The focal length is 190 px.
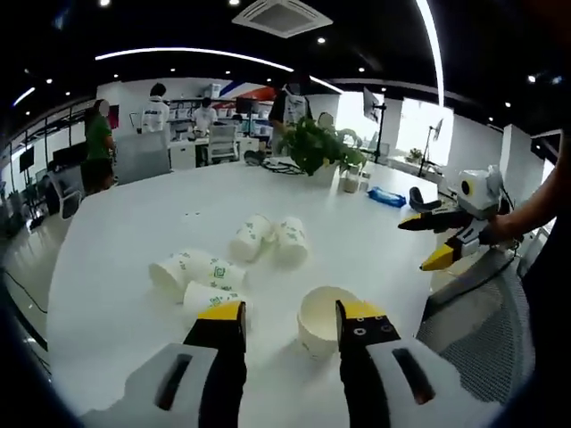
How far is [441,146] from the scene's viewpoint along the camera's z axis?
3634 millimetres

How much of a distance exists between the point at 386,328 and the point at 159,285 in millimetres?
314

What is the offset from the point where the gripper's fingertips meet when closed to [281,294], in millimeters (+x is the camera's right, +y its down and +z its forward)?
(-11, 86, 170)

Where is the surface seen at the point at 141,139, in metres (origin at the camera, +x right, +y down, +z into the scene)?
(-1.144, -0.566, 1.032)

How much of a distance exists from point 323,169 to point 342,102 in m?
5.77

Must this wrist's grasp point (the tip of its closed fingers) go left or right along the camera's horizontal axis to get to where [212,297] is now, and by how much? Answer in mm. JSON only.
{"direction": "left", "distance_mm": 93}

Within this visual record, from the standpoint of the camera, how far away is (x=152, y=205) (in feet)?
1.75

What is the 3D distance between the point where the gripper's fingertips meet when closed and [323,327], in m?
0.07

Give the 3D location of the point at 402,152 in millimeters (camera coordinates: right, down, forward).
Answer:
(3294, -1752, 4588)

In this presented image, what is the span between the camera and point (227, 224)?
48.1 cm

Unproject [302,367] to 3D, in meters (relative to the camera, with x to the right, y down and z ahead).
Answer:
(0.017, 0.197, 0.179)

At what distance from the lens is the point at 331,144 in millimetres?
725

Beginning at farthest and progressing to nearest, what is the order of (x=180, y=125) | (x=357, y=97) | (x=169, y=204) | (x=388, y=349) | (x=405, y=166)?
(x=357, y=97)
(x=180, y=125)
(x=405, y=166)
(x=169, y=204)
(x=388, y=349)

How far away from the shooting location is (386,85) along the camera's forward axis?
3809 millimetres

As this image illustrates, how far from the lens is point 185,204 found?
560mm

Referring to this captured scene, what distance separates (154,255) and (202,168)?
782mm

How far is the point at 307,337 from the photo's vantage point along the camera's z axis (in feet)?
0.52

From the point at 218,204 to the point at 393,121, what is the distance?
19.228 ft

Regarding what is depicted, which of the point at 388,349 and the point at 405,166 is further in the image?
the point at 405,166

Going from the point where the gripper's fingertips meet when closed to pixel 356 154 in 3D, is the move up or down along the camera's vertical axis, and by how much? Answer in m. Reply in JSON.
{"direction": "up", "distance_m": 0.299}

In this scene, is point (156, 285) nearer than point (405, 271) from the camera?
Yes

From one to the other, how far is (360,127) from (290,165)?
4934 mm

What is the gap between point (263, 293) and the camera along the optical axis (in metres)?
0.29

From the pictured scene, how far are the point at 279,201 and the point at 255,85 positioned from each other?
630.2cm

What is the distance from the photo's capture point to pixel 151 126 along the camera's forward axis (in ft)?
4.99

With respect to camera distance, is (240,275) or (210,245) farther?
(210,245)

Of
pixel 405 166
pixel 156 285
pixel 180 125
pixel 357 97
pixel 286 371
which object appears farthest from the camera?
pixel 357 97
